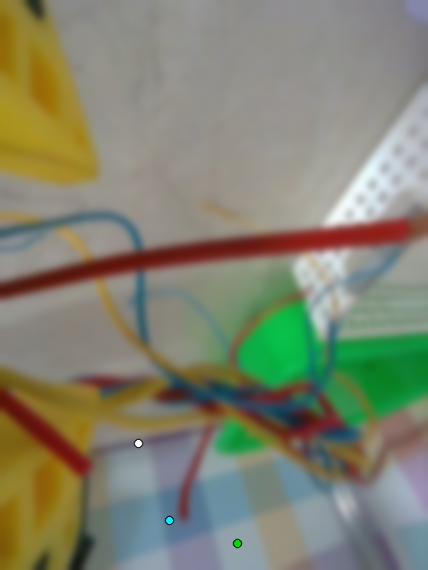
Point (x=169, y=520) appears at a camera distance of 0.629 metres.
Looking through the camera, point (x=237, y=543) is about 0.638 metres away.
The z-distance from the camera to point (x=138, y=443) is 0.700 metres.
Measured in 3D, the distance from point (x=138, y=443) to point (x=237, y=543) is 0.259 metres.
